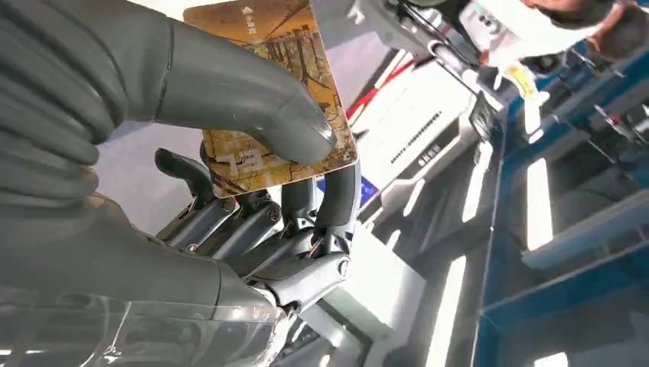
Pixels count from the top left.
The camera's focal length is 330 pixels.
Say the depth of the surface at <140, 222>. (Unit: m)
around 3.00 m
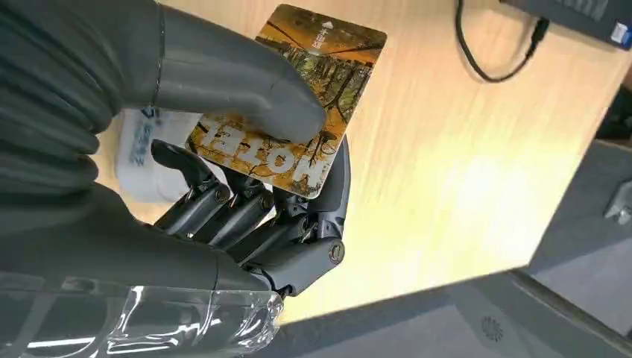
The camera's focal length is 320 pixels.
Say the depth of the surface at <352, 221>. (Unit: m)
around 0.31 m
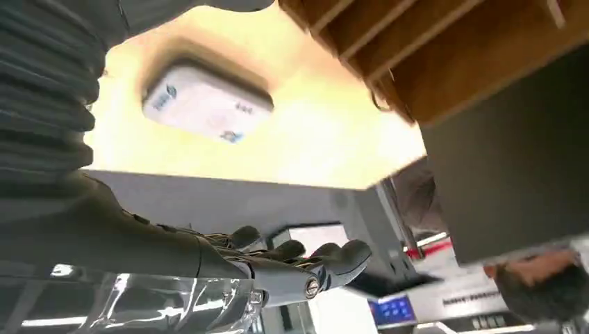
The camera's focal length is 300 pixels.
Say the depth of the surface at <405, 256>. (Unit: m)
around 1.52 m
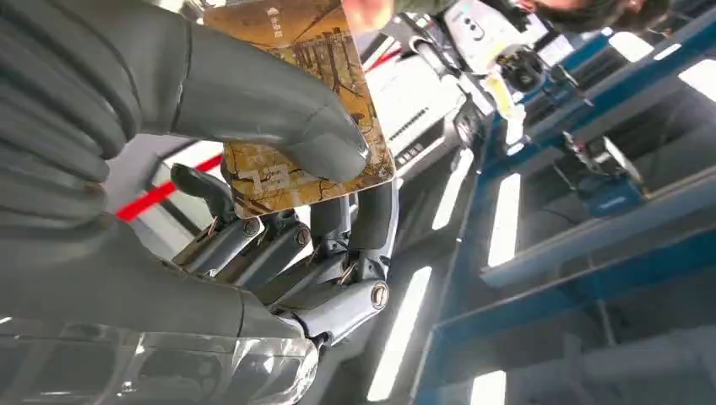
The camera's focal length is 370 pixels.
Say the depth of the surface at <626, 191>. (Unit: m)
around 1.83 m
